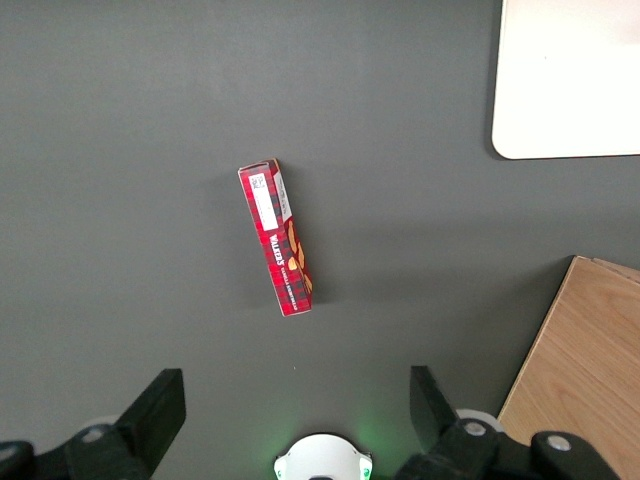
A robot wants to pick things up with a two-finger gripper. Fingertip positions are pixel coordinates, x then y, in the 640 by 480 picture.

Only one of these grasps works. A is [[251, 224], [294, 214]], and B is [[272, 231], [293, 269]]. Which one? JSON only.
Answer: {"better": "A", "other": "too_narrow"}

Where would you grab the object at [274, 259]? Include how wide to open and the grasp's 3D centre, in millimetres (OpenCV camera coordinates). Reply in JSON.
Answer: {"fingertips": [[258, 243], [297, 233]], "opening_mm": 59, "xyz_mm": [-64, -10, 560]}

